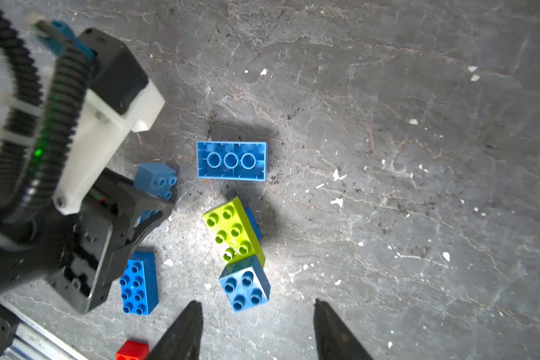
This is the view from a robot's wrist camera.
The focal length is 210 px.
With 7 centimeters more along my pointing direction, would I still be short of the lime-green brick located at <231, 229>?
yes
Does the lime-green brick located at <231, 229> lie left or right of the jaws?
left
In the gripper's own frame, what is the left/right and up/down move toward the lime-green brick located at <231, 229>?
left 2.8 centimeters and down 2.2 centimeters
